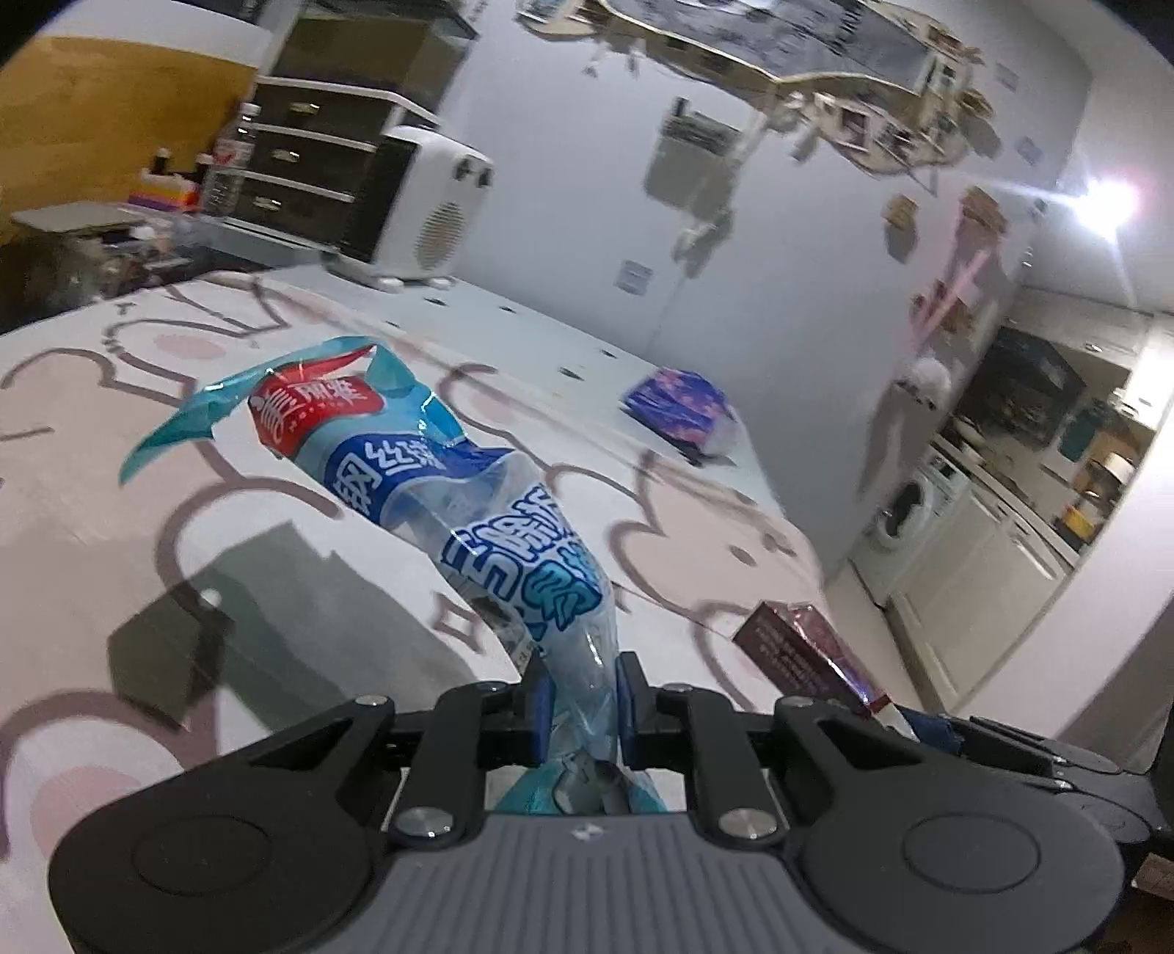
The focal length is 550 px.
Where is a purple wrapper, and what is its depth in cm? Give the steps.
Position in the image: (678, 405)
Edges: (643, 379), (733, 447)
Apparent size = √((733 - 643)² + (447 - 379)²) = 113 px
Actual size ≈ 13.0 cm
Depth = focal length · actual size / apparent size = 550 · 13.0 / 113 = 63.3 cm
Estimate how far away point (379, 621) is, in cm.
21.8
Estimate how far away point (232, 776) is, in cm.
6.2
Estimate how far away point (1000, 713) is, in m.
1.449
